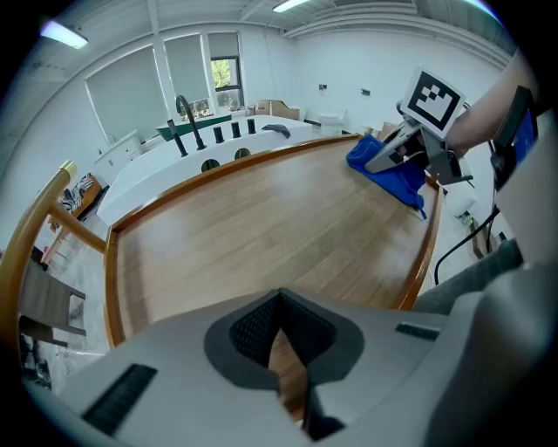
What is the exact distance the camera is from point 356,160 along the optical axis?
0.207 metres

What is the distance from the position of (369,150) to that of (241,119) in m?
1.369

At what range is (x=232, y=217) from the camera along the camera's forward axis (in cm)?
16.0

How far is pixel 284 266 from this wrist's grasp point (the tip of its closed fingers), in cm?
2.1

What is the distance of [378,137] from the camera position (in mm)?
1501

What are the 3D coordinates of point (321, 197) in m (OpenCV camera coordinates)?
(0.061, -0.038, 0.182)

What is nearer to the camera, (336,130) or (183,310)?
(183,310)

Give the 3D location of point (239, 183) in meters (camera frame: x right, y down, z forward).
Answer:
(-0.062, -0.064, 0.197)

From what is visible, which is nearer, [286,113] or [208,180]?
[208,180]

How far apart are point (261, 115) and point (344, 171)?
4.577 feet

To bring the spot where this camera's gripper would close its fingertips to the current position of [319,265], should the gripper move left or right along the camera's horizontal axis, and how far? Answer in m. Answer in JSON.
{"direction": "right", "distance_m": 0.033}

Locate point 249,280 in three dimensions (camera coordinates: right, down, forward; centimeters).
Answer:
(-2.8, 5.3, 11.8)

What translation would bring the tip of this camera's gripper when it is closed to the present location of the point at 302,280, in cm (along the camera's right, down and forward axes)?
(1.5, 0.0, 0.9)

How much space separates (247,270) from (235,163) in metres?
0.173

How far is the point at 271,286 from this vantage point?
0.116 meters

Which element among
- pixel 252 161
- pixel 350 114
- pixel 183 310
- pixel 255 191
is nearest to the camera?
pixel 183 310

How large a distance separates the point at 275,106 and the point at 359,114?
1750 mm

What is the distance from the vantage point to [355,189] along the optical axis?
196 mm

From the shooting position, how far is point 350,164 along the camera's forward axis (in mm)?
224

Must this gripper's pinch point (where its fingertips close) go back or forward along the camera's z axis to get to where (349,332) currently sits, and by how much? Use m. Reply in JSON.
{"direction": "back", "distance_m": 0.065}

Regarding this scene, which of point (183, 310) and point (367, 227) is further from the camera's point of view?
point (367, 227)

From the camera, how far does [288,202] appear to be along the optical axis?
17.6cm

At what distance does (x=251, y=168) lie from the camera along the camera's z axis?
220 mm

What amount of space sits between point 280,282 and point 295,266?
2.1cm

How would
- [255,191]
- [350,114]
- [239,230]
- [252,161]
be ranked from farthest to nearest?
1. [350,114]
2. [252,161]
3. [255,191]
4. [239,230]

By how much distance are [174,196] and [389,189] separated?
359 millimetres

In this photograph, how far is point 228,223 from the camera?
15.5 centimetres
